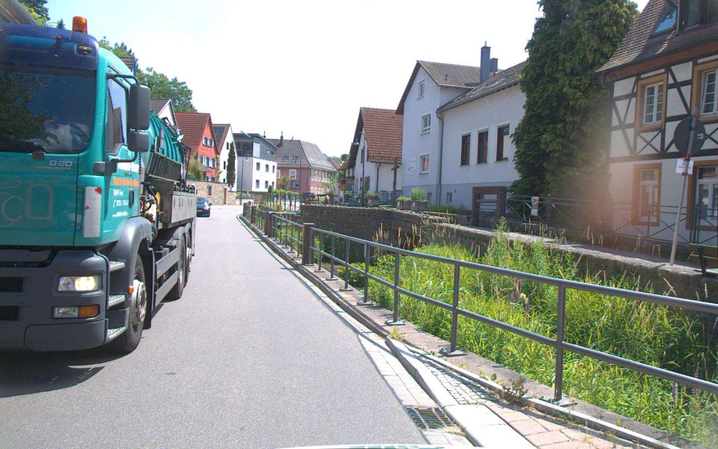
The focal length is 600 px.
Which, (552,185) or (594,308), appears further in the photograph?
(552,185)

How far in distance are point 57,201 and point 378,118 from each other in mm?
53468

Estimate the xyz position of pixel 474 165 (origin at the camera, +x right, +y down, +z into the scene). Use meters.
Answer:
(6.34, -3.07, 34.93)

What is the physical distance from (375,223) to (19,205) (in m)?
19.0

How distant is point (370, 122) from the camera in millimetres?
57267

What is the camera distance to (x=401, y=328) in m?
7.67

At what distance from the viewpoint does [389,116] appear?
58497 millimetres

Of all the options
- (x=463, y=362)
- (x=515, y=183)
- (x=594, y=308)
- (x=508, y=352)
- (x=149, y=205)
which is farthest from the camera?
(x=515, y=183)

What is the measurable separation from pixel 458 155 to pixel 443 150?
2.78 meters

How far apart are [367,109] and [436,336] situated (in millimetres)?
52296

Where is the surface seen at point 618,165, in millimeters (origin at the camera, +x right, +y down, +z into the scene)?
(8782, -1816, 20891)

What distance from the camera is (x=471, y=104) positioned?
1402 inches

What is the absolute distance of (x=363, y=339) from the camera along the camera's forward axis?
741cm

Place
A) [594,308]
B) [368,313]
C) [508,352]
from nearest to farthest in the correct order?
[508,352], [368,313], [594,308]

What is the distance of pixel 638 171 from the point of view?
65.6ft

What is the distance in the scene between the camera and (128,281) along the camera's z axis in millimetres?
6026

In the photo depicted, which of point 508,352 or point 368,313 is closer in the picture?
point 508,352

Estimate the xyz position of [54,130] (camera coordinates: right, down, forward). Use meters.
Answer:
(-3.61, -1.00, 7.01)

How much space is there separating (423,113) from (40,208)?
39126 mm

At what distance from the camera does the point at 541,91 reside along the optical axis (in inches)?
1006

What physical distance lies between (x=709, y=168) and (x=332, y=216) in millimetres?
14418

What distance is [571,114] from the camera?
2405 cm

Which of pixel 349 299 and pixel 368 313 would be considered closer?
pixel 368 313
